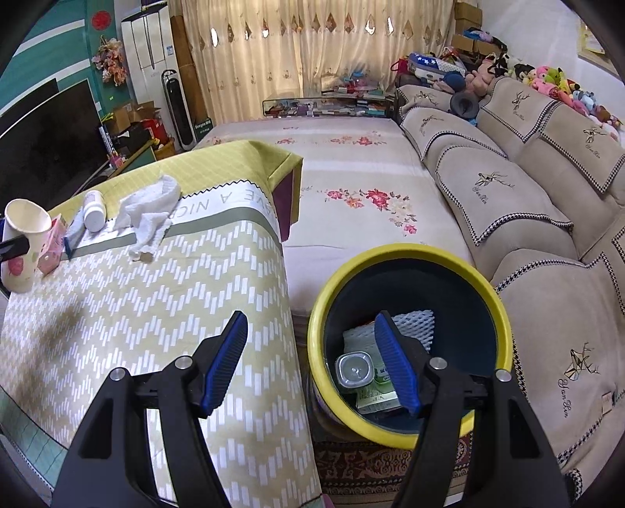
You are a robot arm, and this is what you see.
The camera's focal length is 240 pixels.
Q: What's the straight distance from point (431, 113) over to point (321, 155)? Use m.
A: 0.87 m
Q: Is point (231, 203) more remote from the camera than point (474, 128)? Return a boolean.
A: False
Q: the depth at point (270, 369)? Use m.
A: 0.17 m
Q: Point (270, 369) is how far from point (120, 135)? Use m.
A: 2.31 m
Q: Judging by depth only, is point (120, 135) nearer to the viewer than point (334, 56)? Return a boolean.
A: True
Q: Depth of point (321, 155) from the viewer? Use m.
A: 1.48 m
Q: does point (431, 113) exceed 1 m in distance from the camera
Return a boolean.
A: True
